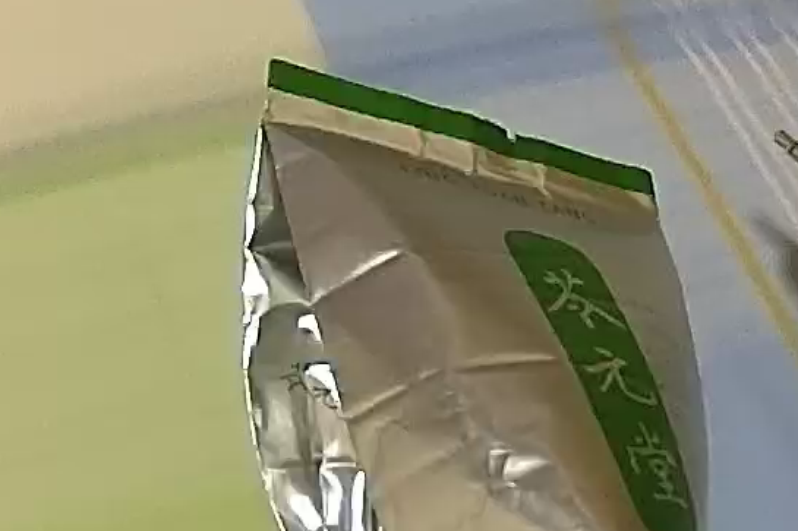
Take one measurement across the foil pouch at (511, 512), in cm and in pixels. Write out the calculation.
Real size ≈ 5.4 cm
Edge pixels: (276, 512), (700, 512)
Size in the image = 700 - 276 = 424 px
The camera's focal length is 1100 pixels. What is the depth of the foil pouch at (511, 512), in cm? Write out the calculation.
Depth = focal length · real size / size in the image = 1100 · 5.4 / 424 = 14.0 cm
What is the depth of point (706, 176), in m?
0.229
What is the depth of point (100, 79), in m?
0.216
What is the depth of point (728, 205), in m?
0.227
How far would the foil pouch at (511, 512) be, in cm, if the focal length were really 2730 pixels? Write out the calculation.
Depth = focal length · real size / size in the image = 2730 · 5.4 / 424 = 34.8 cm
